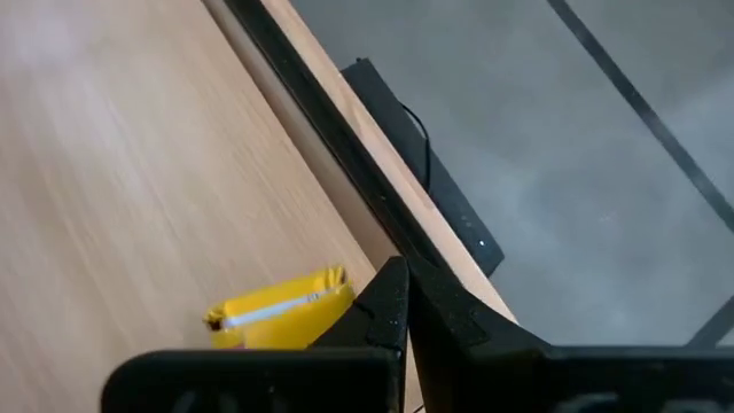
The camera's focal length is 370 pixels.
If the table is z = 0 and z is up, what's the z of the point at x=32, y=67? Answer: 0.0 cm
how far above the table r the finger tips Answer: 11.4 cm
